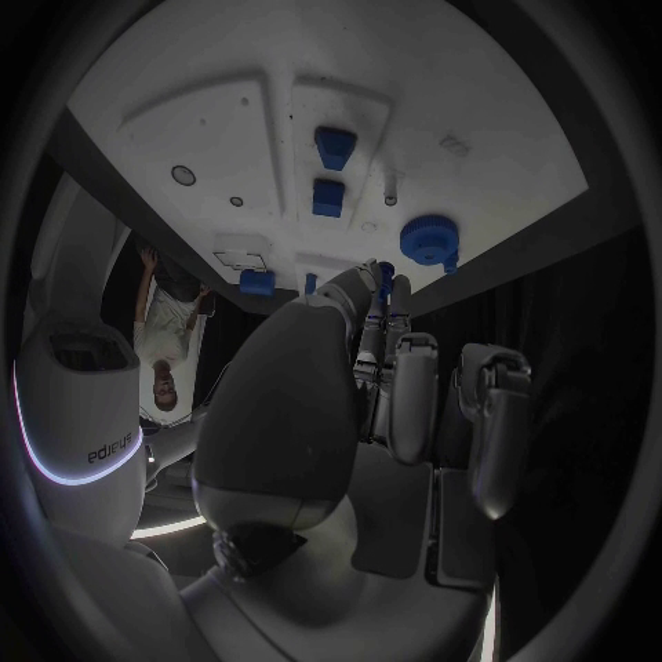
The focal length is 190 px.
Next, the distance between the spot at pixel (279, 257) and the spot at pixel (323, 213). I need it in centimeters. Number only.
15.2
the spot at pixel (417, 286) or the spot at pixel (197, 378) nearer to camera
spot at pixel (417, 286)
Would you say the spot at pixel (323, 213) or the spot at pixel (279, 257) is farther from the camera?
spot at pixel (279, 257)
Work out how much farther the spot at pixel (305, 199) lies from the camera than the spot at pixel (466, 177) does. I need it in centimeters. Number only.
4.1
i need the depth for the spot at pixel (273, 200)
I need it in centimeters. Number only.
14.3
